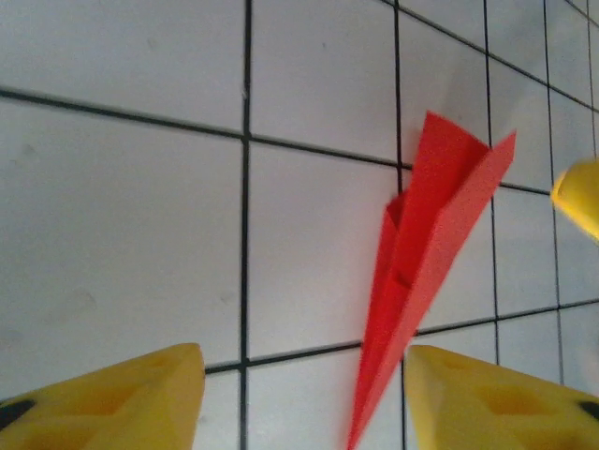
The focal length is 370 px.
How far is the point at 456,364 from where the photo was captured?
78 millimetres

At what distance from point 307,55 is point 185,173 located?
0.091 metres

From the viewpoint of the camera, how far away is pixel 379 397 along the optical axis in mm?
187

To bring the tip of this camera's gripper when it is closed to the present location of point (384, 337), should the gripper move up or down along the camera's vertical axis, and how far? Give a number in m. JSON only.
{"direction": "down", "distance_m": 0.024}

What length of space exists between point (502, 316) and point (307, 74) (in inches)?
8.77

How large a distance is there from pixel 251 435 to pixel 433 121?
0.194 metres

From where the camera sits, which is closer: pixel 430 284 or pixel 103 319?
pixel 103 319

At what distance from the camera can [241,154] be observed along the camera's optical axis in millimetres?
165

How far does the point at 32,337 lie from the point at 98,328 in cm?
1.9

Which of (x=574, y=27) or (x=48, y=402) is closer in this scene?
(x=48, y=402)

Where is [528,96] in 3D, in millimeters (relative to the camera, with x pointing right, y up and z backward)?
(197, 112, -314)

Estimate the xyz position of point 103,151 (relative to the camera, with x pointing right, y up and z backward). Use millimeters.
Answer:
(-71, 28, -135)

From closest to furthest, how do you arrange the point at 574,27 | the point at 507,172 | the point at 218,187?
the point at 218,187, the point at 507,172, the point at 574,27

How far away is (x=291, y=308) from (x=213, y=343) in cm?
4.0

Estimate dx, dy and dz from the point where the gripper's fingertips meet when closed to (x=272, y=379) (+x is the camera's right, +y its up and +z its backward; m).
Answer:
(-0.013, -0.034, -0.073)

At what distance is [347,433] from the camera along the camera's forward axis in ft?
0.618

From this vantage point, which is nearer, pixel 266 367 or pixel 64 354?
pixel 64 354

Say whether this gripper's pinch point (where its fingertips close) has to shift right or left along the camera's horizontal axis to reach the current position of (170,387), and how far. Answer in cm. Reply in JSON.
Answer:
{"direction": "left", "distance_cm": 2.7}

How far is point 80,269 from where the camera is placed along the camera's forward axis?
0.423 feet

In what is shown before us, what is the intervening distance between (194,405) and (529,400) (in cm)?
7.1

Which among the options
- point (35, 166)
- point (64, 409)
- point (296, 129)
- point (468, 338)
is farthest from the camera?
point (468, 338)

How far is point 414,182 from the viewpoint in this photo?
211 millimetres

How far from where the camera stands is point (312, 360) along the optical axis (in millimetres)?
179

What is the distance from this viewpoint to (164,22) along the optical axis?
0.150m

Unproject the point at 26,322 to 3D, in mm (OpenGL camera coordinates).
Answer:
(-89, -31, -120)

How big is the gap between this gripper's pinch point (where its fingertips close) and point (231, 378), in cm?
7.6

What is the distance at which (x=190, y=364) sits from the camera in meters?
0.085
